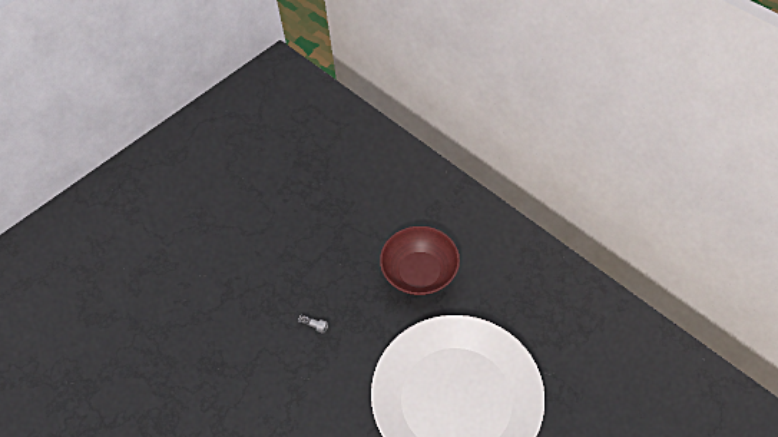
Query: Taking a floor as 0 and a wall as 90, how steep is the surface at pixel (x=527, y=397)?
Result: 34°
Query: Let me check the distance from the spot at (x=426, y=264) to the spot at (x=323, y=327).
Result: 19 cm
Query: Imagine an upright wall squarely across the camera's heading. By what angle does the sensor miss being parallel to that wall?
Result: 56°
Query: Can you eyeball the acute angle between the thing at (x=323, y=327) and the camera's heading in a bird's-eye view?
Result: 63°
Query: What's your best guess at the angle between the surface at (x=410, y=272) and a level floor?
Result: 0°
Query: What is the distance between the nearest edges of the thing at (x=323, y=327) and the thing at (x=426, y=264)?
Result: 11 cm
